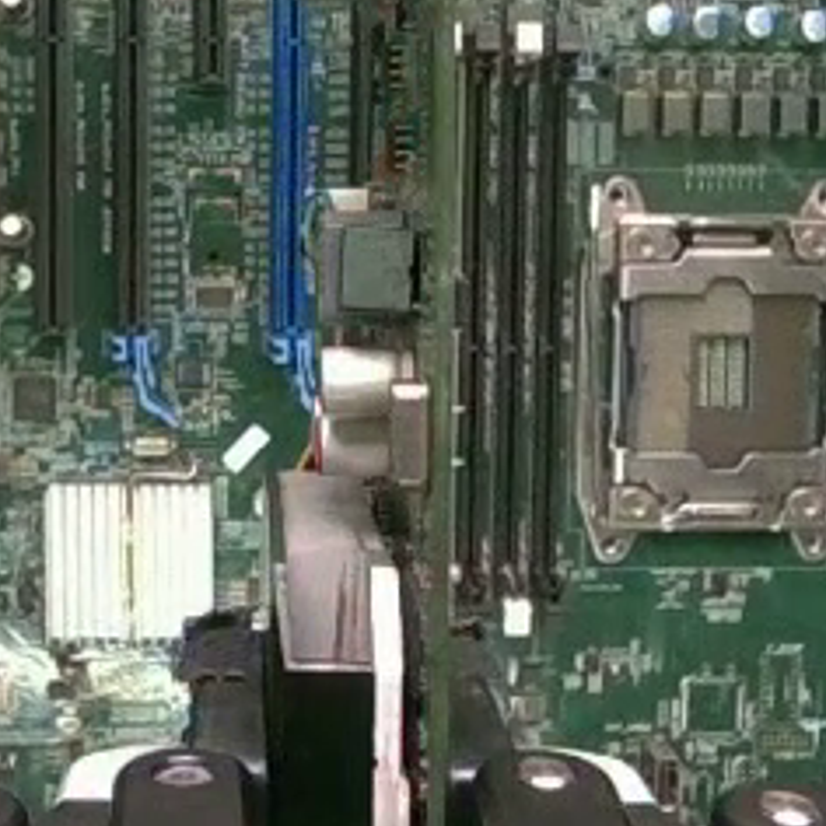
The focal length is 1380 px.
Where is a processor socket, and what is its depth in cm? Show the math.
Position in the image: (715, 320)
Edges: (719, 218), (719, 530)
Size in pixels = 530 - 218 = 312 px
True size ≈ 8.3 cm
Depth = focal length · true size / size in pixels = 1380 · 8.3 / 312 = 36.7 cm
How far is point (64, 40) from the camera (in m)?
0.357
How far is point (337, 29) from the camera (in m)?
0.358
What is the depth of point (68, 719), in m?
0.368
